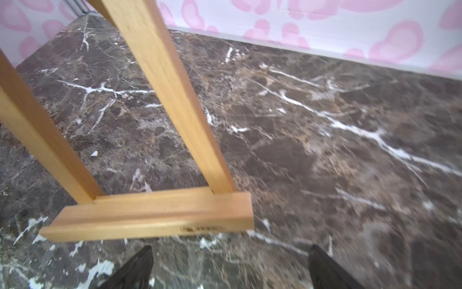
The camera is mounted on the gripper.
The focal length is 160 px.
the easel @ column 163, row 100 L-R distance from jaws ... 4.0 cm to the left
the ledge @ column 154, row 214 L-R distance from jaws ... 6.6 cm to the left
the easel @ column 163, row 100 forward separation from the jaw tips along the tool axis ... 3.4 cm
